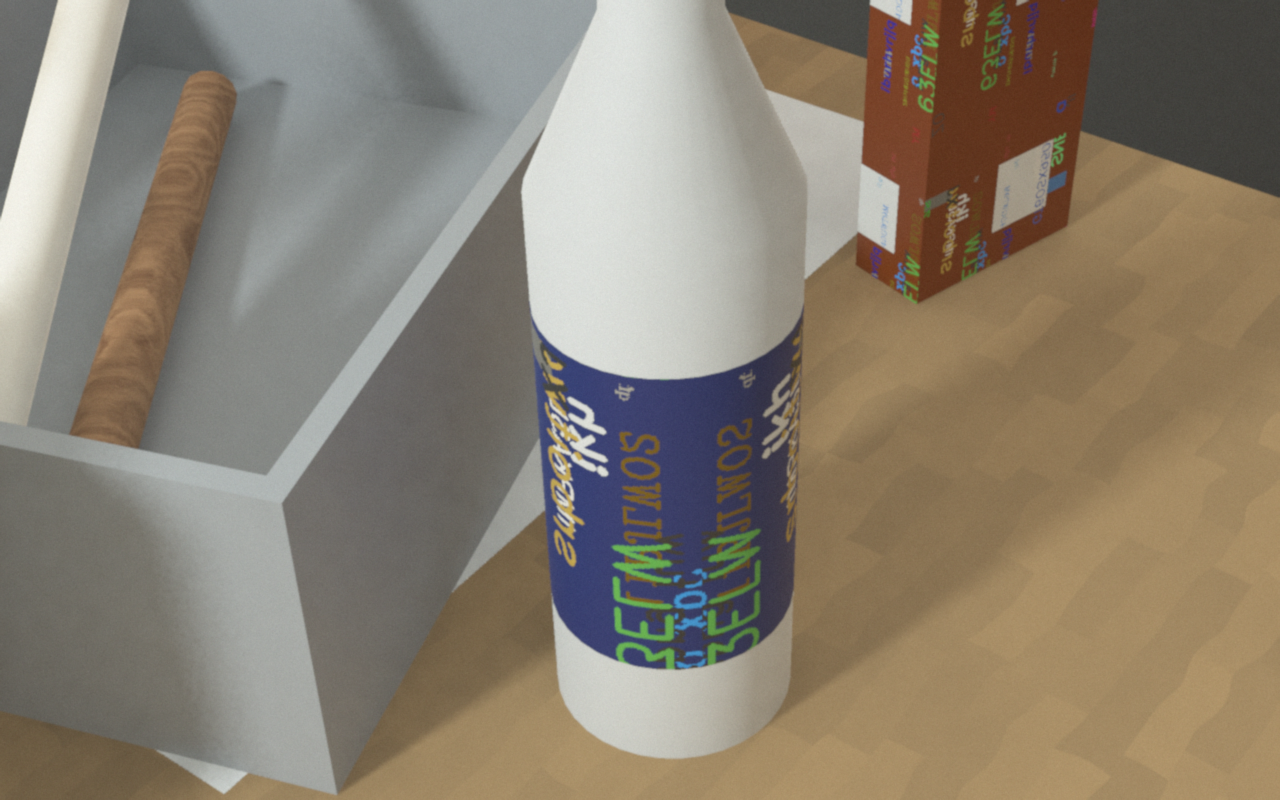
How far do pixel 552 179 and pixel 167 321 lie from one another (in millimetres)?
309

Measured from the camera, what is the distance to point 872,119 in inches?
29.54

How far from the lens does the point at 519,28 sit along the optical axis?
86.3cm

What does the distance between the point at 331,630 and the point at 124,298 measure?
9.58 inches

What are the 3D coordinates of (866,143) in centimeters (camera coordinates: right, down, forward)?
(9.0, -10.2, 76.0)

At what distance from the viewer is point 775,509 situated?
54.8cm

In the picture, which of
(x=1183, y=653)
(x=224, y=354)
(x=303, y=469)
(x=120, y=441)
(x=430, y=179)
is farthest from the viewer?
(x=430, y=179)

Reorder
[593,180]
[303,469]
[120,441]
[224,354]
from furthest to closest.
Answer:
[224,354] → [120,441] → [303,469] → [593,180]

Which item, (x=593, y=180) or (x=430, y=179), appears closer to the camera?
(x=593, y=180)

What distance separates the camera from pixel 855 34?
95.03 inches

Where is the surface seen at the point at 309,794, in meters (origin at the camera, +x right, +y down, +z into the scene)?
(-0.102, 0.121, 0.586)

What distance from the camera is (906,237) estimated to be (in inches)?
30.05

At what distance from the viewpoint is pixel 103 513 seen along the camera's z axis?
0.54m

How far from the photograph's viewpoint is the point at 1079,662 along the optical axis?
62.1cm

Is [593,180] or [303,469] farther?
[303,469]

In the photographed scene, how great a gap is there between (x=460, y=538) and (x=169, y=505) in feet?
0.47

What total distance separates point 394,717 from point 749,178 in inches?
9.07

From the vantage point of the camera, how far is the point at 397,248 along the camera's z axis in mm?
812

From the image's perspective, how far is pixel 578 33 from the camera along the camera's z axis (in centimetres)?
85.5

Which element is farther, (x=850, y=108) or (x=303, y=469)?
(x=850, y=108)

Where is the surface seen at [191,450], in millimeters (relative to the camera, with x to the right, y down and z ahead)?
(-167, 19, 711)

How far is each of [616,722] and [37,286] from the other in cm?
25.7

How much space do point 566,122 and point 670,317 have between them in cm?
5.6
